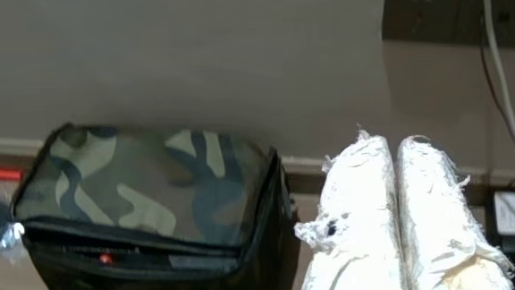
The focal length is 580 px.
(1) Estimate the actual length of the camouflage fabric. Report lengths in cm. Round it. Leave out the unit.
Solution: 30
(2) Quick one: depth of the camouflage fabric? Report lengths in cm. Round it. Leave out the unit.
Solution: 77
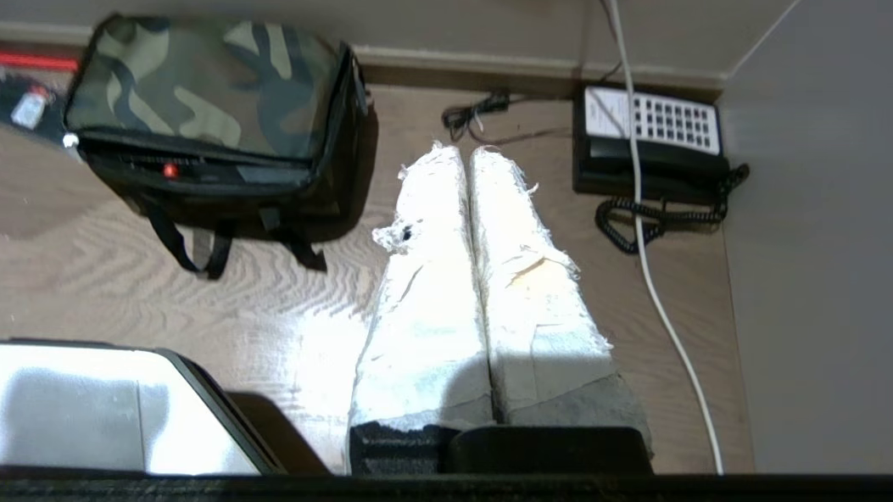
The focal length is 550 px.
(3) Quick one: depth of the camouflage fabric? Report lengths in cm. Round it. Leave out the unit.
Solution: 66
